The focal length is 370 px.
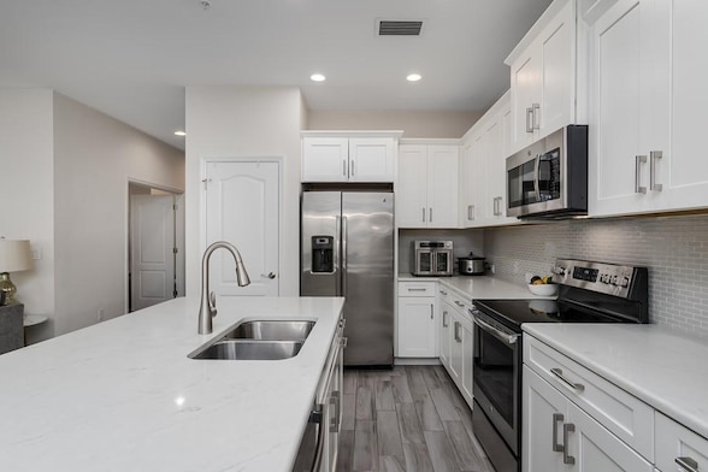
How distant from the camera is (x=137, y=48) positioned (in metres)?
2.87

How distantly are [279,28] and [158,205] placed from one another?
15.0 ft

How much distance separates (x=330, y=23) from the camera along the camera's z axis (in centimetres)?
251

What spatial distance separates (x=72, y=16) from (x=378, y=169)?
8.67 ft

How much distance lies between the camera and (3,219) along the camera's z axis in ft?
12.2

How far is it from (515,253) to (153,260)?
544cm

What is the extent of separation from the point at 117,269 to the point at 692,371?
547cm

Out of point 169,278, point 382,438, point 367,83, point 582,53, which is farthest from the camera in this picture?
point 169,278

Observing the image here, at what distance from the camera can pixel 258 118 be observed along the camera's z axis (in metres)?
3.64

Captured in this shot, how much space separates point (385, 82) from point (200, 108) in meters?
1.82

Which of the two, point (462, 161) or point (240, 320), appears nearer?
point (240, 320)

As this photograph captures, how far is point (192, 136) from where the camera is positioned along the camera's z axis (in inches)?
143

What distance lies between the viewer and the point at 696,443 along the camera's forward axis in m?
0.87

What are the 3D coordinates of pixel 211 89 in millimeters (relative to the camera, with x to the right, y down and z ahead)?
(-1400, -1433, 3632)

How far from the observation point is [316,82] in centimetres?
350

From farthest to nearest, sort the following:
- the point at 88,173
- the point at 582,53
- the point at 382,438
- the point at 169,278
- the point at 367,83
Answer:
the point at 169,278, the point at 88,173, the point at 367,83, the point at 382,438, the point at 582,53

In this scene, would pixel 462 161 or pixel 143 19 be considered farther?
pixel 462 161

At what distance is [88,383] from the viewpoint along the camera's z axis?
1.01 metres

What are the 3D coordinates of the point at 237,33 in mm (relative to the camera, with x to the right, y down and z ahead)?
(-829, -1443, 2644)

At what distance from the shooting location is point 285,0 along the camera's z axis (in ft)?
7.46

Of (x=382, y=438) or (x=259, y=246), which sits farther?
(x=259, y=246)

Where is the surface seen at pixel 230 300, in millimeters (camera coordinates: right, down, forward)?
(-770, 401, 2304)

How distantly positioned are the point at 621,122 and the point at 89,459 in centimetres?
196
